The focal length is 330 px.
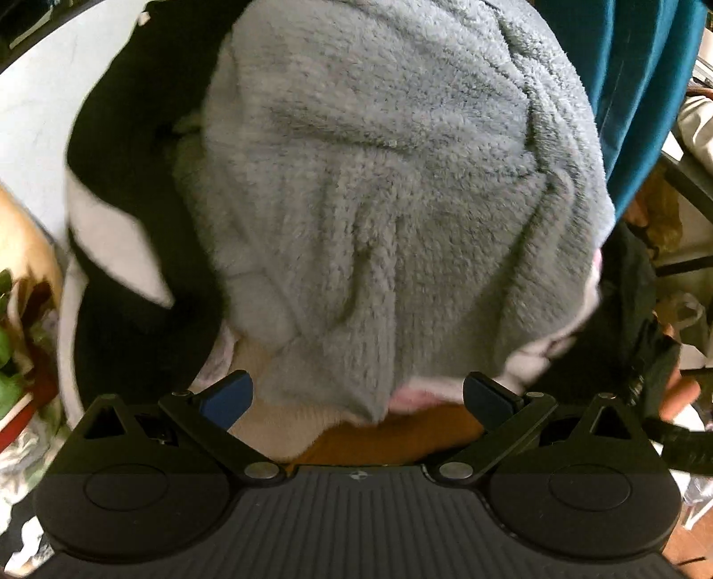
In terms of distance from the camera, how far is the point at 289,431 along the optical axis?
8.96 inches

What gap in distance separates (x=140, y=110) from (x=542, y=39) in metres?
0.288

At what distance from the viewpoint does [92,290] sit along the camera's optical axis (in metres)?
0.180

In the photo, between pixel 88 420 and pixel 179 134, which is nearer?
pixel 88 420

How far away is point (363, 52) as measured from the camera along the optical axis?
14.0cm

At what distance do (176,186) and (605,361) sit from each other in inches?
13.32

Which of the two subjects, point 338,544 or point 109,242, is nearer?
point 338,544

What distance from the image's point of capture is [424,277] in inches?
6.87

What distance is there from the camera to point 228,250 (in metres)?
0.180

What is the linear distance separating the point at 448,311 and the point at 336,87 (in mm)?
134

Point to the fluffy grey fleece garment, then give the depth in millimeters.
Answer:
(379,177), 168 millimeters

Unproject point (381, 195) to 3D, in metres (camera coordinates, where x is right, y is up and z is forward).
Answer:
(0.013, 0.052, 0.170)

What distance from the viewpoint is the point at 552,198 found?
0.167m

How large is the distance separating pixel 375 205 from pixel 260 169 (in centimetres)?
6.3

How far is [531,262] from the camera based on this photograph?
0.539 feet

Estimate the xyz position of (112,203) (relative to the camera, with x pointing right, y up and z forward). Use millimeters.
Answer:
(-148, 54, 154)

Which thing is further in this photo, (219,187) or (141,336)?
(141,336)

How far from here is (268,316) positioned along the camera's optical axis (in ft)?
0.628
